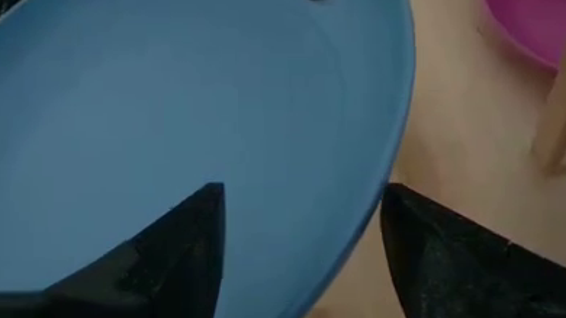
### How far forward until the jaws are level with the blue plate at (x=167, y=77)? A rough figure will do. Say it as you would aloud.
three inches

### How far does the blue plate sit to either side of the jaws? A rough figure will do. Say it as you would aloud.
two inches to the left

